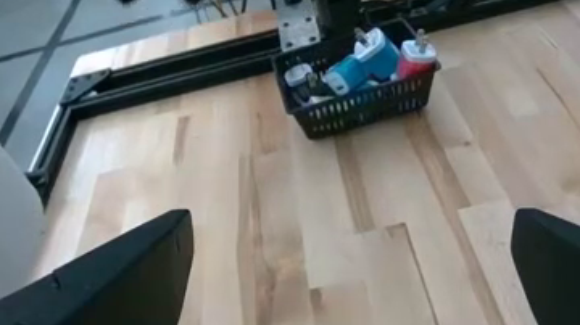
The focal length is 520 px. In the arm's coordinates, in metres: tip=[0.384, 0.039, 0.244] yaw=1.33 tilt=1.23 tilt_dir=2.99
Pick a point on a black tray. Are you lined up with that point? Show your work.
Black tray: at (361, 98)
Going straight down, the gripper lands: below the picture
Error right in the picture ≈ -0.010 m
Error up in the picture ≈ 0.340 m
Picture right, in the arm's axes = (cos(yaw), sin(yaw)) = (cos(1.33), sin(1.33)) = (0.238, 0.971)
Picture up, in the arm's axes = (-sin(yaw), cos(yaw)) = (-0.971, 0.238)
Move = error right * picture right + error up * picture up = -0.010 * (0.238, 0.971) + 0.340 * (-0.971, 0.238) = (-0.333, 0.071) m
Target = tip + move = (0.384, 0.039) + (-0.333, 0.071) = (0.051, 0.110) m
Distance to move = sqrt((-0.333)^2 + 0.071^2) = 0.340 m
Lined up (within 0.02 m)? 0.340 >= 0.02, so no
